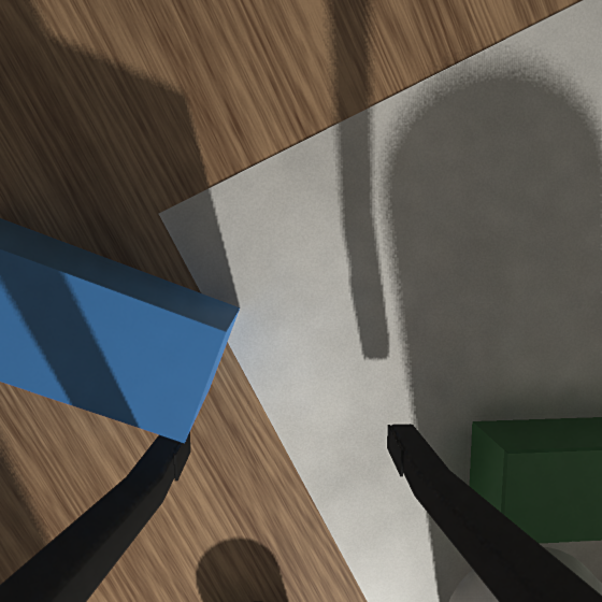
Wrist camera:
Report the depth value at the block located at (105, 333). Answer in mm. Around 113 mm
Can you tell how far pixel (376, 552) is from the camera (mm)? Around 176 mm
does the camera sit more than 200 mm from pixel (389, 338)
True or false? False
